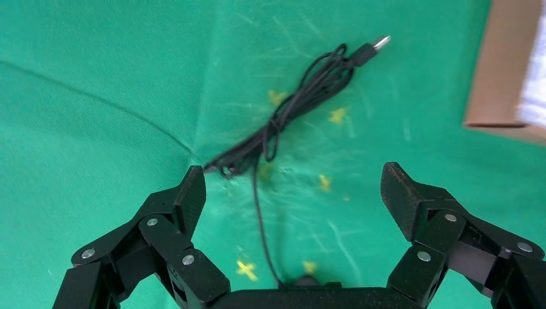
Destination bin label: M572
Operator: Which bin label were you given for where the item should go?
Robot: The destination bin label is M572.
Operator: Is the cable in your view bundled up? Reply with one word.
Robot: Yes
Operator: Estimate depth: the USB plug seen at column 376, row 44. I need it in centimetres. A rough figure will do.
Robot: 24
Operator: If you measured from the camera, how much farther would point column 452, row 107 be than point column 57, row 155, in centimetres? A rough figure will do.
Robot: 7
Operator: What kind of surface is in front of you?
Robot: It is a green surface with scuffs and some small yellow marks.
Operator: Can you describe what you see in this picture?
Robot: A bundled black cable with a metal-tipped plug lies on a green surface between my two black gripper fingers, with part of a brown cardboard box at the right edge.
